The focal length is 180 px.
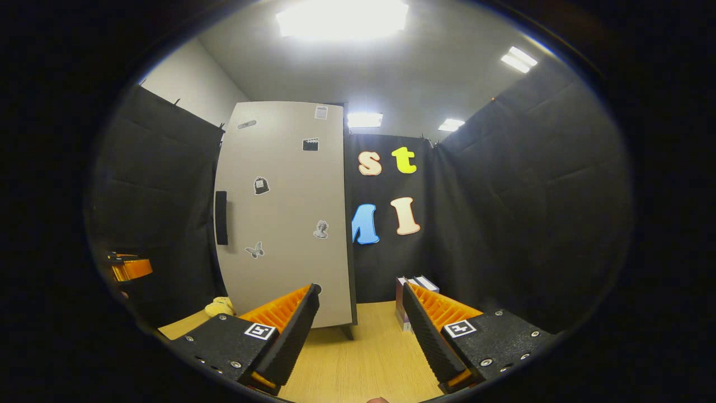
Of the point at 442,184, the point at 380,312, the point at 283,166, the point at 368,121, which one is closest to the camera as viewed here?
the point at 283,166

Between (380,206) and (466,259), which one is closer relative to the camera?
(466,259)

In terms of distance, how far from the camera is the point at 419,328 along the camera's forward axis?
88 mm

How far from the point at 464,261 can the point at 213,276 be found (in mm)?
1602

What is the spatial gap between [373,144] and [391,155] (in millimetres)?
169

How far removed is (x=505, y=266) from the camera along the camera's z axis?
61.2 centimetres

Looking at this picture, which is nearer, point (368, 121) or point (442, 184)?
point (442, 184)

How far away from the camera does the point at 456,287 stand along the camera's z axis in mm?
898

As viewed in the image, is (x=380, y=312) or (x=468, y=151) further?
(x=468, y=151)

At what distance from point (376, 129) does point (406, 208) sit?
7.197ft

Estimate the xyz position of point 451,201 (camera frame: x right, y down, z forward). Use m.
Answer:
(0.612, -0.029, 1.090)

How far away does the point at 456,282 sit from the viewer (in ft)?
3.000

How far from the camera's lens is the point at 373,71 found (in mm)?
1513

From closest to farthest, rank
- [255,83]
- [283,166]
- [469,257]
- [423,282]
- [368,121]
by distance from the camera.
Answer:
[283,166], [423,282], [469,257], [255,83], [368,121]

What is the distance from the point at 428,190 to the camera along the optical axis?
1.241 m

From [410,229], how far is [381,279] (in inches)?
16.24

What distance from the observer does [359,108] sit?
229.1 centimetres

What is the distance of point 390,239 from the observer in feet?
3.688

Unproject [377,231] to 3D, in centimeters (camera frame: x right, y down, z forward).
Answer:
(11.4, 18.7, 113.6)

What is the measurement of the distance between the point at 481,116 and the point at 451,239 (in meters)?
0.893

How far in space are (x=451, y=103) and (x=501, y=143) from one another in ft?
6.301

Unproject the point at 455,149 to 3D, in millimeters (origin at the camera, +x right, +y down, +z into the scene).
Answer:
(648, -427, 1042)

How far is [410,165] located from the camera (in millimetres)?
1292
